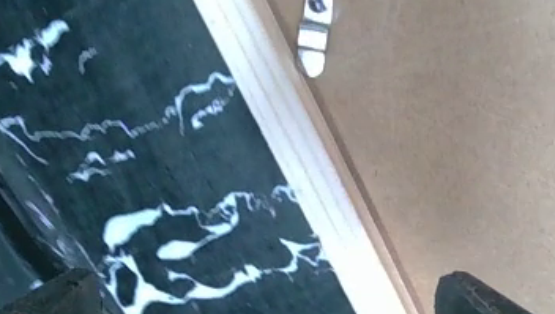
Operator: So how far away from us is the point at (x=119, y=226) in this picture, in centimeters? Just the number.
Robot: 23.7
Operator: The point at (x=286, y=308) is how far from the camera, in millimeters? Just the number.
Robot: 232
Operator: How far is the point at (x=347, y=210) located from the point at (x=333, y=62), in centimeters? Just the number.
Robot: 4.1
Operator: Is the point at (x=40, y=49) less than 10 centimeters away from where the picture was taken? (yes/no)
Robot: no
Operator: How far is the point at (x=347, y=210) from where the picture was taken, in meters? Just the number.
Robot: 0.192
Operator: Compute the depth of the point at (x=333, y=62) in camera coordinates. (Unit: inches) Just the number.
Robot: 7.3
